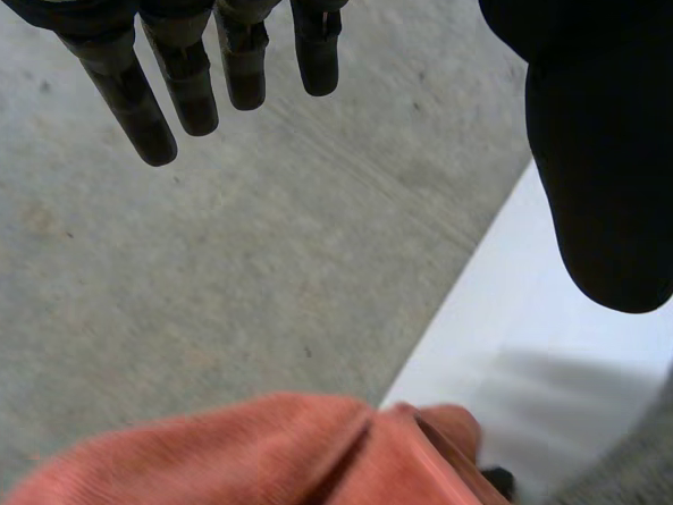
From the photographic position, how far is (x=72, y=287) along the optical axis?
0.451 metres

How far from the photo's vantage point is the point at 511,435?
9.97 inches

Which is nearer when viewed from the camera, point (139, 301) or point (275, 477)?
point (275, 477)

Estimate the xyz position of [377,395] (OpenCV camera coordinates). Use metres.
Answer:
(0.045, 0.158, 0.487)

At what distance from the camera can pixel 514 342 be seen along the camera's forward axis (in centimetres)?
31.7

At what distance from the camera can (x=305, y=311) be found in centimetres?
48.6

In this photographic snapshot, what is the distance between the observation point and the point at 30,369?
0.437m

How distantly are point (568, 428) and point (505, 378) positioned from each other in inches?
3.05

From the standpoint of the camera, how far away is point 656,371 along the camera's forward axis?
197 millimetres

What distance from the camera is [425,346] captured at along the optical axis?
18.62 inches

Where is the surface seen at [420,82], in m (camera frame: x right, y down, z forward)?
(0.100, -0.203, 0.536)

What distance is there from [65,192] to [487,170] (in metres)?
0.471

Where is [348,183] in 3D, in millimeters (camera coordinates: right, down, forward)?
(14, -78, 509)

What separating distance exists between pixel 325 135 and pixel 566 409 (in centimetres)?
37.7

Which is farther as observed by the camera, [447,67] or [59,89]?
[447,67]

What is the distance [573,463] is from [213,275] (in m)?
0.370

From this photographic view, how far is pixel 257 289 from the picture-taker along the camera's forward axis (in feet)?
1.574

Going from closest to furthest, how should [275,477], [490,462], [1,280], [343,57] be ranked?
[275,477], [490,462], [1,280], [343,57]

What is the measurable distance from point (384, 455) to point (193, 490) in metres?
0.075

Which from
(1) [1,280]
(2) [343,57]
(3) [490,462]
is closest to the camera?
(3) [490,462]

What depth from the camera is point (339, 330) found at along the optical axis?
48.9 cm

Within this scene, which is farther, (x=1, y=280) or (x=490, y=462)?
(x=1, y=280)

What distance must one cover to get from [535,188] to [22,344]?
1.804ft
